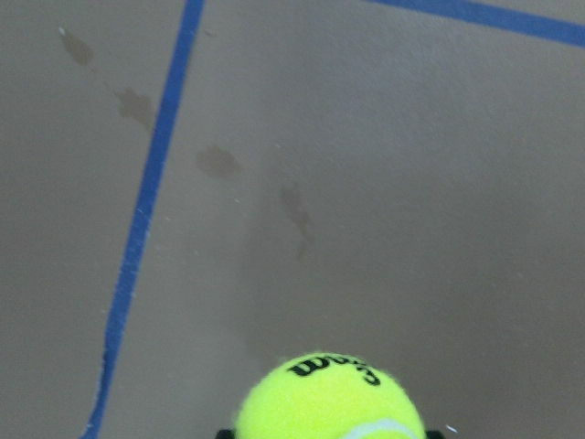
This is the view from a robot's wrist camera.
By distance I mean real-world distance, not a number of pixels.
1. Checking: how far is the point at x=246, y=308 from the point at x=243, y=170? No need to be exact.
72 mm
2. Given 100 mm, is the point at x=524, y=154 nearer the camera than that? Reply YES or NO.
NO
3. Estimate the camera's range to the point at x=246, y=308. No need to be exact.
220 mm
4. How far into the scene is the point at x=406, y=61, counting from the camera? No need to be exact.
215 mm
